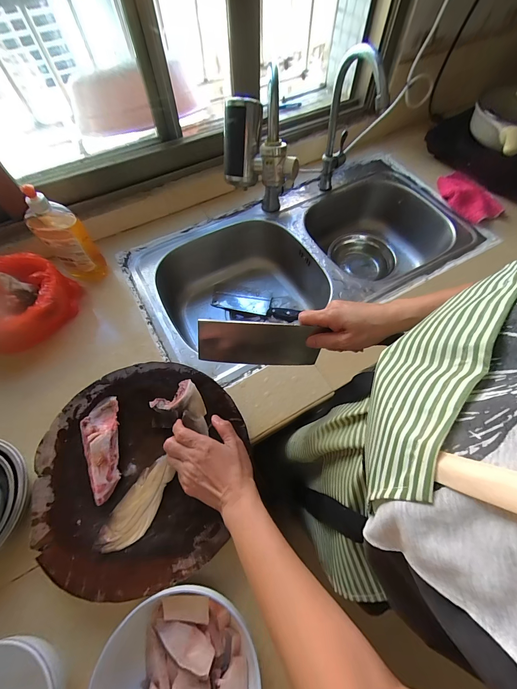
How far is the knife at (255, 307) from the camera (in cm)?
77.7
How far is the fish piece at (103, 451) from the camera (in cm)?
41.8
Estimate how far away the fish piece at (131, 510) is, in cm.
38.3
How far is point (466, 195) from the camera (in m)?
0.703
